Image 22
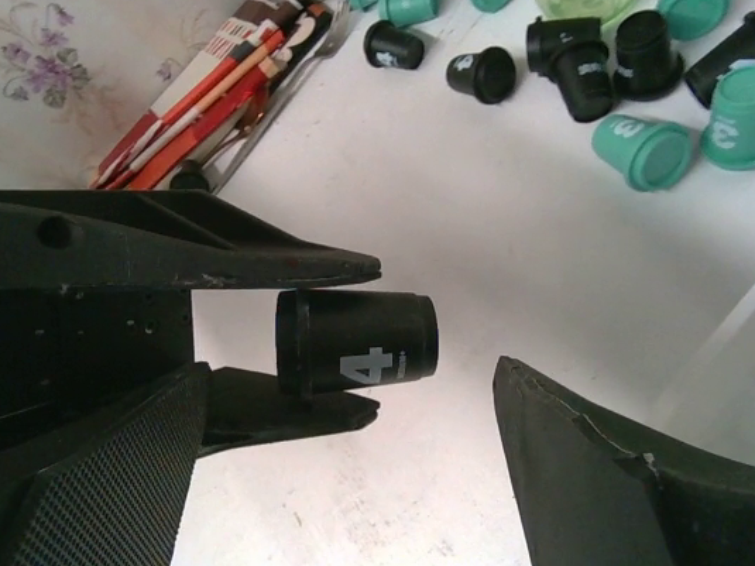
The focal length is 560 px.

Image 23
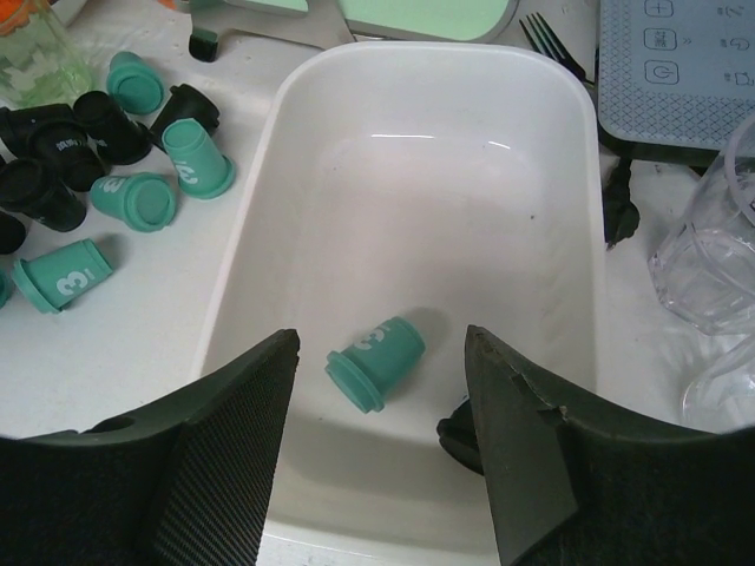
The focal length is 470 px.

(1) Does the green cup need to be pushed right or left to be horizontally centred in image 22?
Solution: left
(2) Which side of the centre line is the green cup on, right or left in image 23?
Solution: left
